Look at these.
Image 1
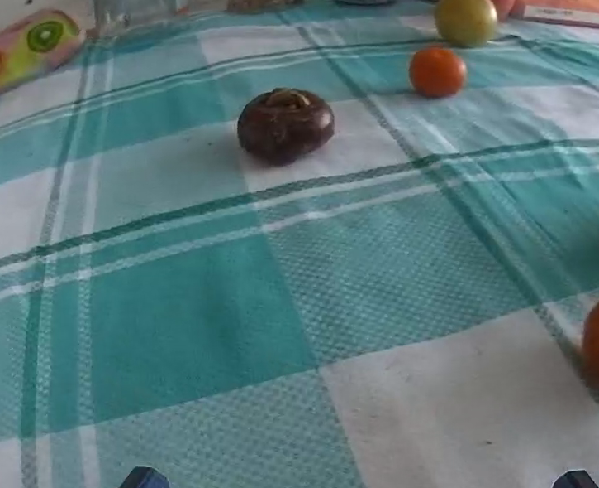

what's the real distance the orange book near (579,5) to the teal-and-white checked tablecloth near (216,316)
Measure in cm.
50.5
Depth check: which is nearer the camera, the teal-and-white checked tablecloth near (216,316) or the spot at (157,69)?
teal-and-white checked tablecloth near (216,316)
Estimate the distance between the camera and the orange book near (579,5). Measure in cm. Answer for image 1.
44.3
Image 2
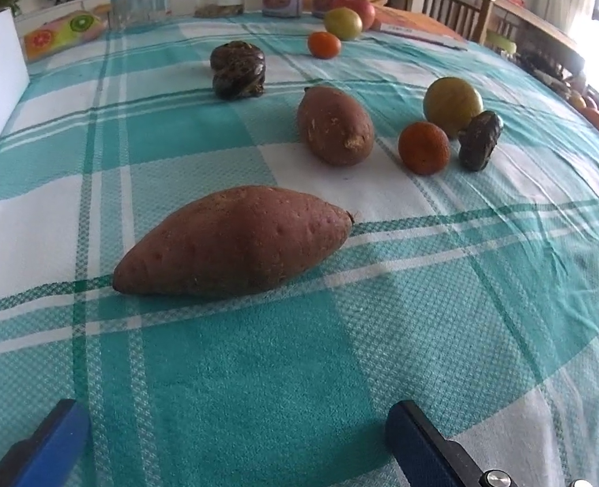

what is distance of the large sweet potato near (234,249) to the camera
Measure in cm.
11.4
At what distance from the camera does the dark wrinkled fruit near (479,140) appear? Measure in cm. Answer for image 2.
20.8
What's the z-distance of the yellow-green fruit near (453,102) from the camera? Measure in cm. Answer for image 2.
23.2
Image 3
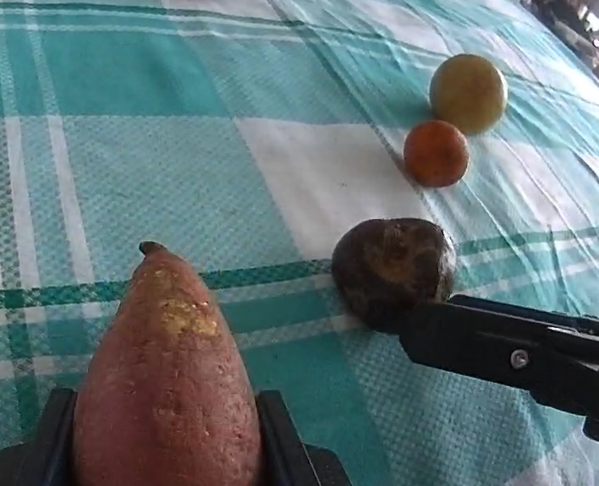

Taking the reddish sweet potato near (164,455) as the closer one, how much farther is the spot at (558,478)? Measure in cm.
9.3
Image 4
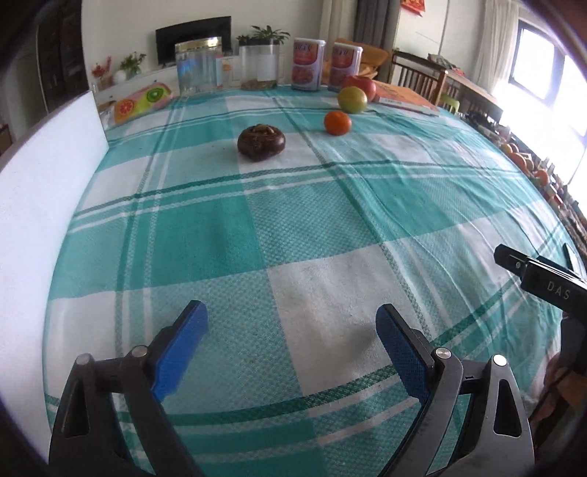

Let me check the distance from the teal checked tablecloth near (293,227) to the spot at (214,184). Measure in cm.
8.2
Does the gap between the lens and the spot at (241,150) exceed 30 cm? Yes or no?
no
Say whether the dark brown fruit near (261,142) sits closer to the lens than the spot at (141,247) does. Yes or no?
no
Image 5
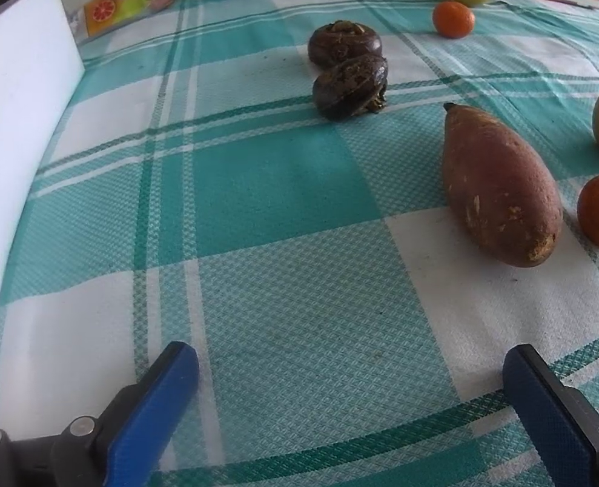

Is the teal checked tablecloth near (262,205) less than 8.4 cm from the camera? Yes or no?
no
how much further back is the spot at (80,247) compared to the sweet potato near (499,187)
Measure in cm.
4.5
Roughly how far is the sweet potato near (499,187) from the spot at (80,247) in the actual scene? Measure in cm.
17.2
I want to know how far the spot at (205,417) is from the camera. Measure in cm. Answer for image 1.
14.3
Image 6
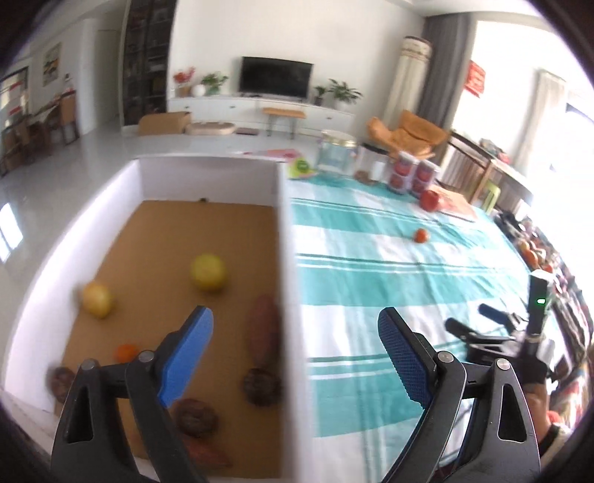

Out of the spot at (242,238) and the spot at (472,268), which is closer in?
spot at (242,238)
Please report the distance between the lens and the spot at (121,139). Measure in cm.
205.8
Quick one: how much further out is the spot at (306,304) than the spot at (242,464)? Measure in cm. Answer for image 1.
4.2
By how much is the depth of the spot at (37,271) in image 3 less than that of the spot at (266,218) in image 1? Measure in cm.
7.4
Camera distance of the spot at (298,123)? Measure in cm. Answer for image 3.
23.7
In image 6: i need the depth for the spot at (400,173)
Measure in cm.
58.4
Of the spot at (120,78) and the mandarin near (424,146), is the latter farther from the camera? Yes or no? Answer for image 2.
no
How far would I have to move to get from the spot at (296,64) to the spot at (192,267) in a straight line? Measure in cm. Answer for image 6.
285.5
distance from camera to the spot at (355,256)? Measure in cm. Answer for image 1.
18.8
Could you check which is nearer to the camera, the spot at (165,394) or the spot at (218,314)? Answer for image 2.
spot at (165,394)
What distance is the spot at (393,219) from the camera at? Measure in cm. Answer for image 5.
14.2
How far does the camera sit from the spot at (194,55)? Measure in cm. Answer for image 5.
25.7
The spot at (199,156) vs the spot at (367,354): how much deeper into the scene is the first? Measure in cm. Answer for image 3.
2.6
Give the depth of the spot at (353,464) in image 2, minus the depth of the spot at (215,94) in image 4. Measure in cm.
-25.4
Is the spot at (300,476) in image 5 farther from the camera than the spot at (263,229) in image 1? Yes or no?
no
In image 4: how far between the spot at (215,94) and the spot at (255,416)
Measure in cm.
47.1
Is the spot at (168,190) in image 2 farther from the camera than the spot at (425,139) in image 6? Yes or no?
no
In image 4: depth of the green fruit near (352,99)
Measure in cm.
29.4
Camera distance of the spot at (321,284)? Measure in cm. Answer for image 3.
18.1
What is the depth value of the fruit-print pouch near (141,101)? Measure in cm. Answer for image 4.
28.4
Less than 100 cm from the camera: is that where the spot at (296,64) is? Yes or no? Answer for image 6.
no
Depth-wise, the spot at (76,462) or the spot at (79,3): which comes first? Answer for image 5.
spot at (76,462)
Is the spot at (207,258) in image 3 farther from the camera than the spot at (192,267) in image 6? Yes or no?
no
